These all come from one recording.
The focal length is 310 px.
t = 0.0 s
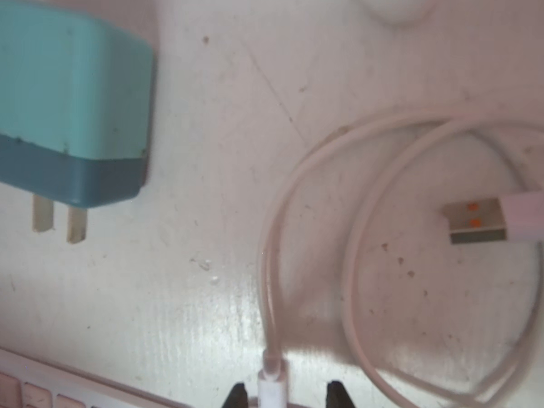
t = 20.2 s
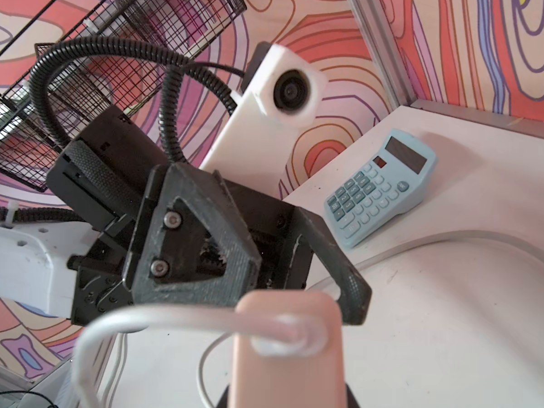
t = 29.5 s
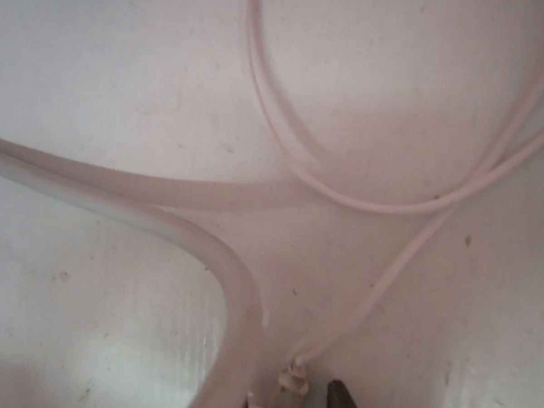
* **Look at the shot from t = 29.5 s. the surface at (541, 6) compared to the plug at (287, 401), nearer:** the surface at (541, 6)
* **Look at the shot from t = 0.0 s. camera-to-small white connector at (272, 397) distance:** 11 cm
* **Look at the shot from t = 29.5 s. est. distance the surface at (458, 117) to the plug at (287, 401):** 9 cm
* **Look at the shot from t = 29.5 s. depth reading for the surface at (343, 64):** 8 cm
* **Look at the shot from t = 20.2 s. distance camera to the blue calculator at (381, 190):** 39 cm
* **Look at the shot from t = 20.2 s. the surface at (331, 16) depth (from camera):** 55 cm
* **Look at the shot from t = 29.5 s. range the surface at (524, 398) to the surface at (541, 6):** 9 cm
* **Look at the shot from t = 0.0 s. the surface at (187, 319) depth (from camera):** 12 cm
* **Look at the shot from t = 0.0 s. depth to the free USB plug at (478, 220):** 8 cm
